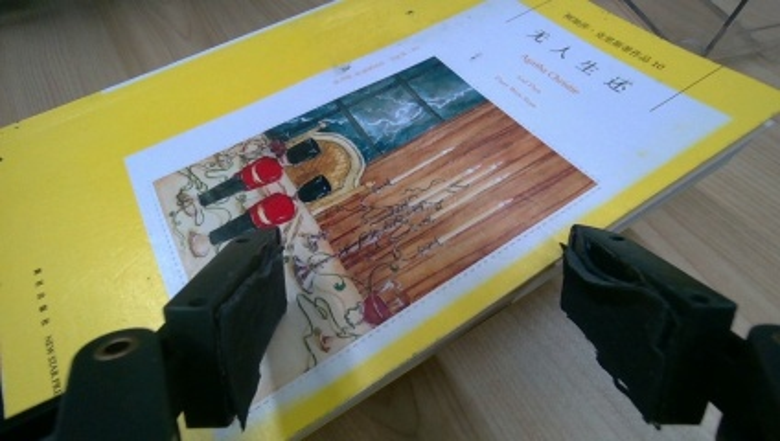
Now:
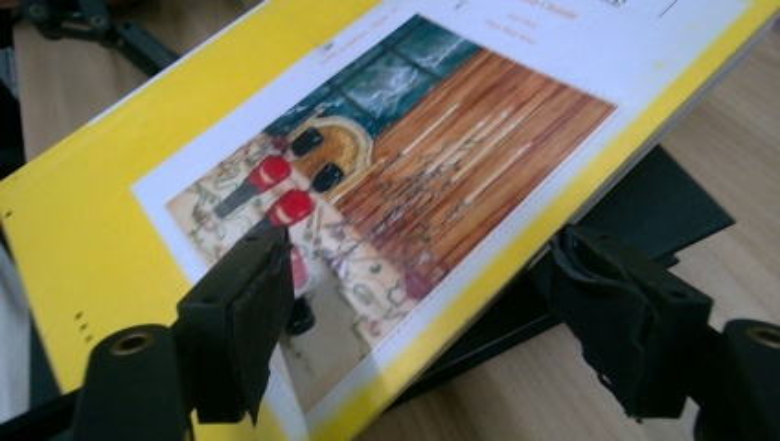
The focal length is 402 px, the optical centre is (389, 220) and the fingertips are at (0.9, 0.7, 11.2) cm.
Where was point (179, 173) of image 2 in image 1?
[174, 155]
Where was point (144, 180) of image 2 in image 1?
[139, 155]
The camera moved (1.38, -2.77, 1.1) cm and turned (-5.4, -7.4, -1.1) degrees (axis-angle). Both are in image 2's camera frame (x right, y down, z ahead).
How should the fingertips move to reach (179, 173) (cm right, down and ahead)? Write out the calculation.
Same point in image 1: (174, 155)
Lens distortion: small
Without the rotation = (174, 155) rotated by (5.4, 7.4, 1.1) degrees = (235, 117)
Disparity in x = 235 − 179 = 56 px
Pixels from centre = 235 − 389 = -154 px
Depth = (focal length × move right − pixels from centre × move ahead) ÷ disparity = (402 × 1.38 − (-154) × 1.1) ÷ 56 = (554.76 − (-169.4)) ÷ 56 = 724.16 ÷ 56 = 12.9 cm
Right of the camera = (x − centre x) × depth ÷ focal length = (179 − 389) × 12.9 ÷ 402 = -6.7 cm
Down from the camera = (y − centre y) × depth ÷ focal length = (173 − 220) × 12.9 ÷ 402 = -1.5 cm
From the fingertips = (right, down, depth) − fingertips = (-6.7, -1.5, 12.9) − (0.9, 0.7, 11.2) = (-7.6, -2.2, 1.7) cm
Between the fingers? no
